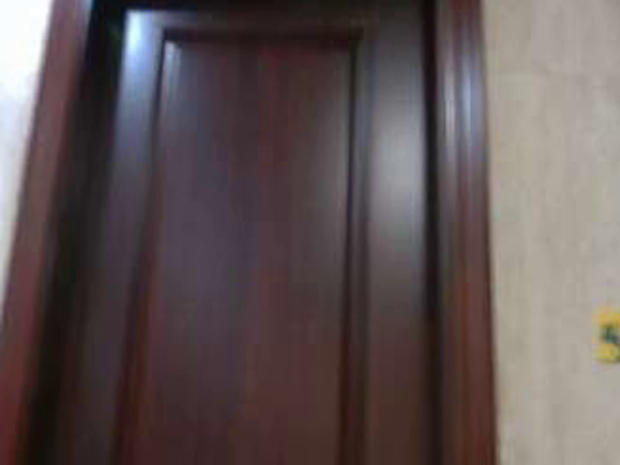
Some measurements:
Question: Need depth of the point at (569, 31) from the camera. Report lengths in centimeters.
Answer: Estimated at 114.1 centimeters.

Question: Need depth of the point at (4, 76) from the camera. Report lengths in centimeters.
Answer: Estimated at 109.2 centimeters.

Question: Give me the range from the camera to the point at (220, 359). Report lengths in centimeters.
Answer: That's 103.4 centimeters.

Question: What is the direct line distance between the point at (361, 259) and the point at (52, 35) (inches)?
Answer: It comes to 25.1 inches.

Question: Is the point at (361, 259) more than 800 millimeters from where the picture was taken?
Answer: Yes

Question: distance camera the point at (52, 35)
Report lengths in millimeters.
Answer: Depth: 1104 millimeters.

